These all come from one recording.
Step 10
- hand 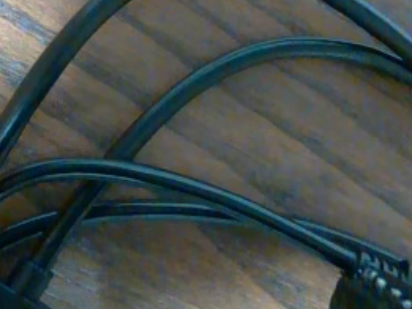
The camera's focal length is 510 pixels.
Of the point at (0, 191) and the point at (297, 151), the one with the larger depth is the point at (297, 151).
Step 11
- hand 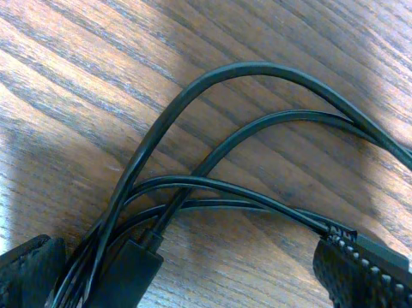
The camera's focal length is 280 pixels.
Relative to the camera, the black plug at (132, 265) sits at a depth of 9.2 cm.
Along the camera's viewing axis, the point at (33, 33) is 9.2 cm out.
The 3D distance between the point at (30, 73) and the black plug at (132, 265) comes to 7.5 cm.
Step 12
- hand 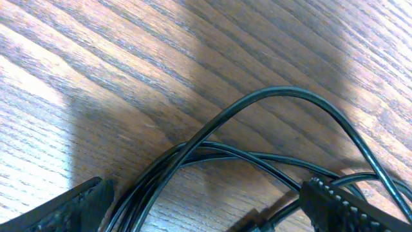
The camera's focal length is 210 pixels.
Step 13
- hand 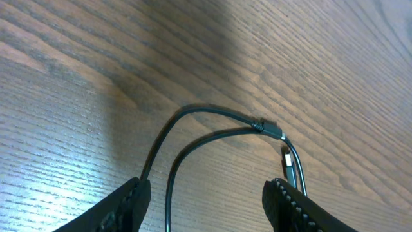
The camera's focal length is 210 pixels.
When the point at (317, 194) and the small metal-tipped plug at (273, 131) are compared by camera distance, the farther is the point at (317, 194).
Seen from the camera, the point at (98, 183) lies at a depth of 14.9 cm.
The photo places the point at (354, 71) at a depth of 25.3 cm.
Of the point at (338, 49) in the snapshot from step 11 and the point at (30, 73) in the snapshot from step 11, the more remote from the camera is the point at (338, 49) in the snapshot from step 11.
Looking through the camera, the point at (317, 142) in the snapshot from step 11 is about 11.7 cm away.
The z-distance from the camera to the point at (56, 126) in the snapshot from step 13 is 13.8 cm.
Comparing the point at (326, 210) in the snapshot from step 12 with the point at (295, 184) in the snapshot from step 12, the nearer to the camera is the point at (326, 210) in the snapshot from step 12.
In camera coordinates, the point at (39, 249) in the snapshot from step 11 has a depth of 8.0 cm.
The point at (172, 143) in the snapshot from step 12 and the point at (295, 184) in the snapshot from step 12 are 7.1 cm apart.
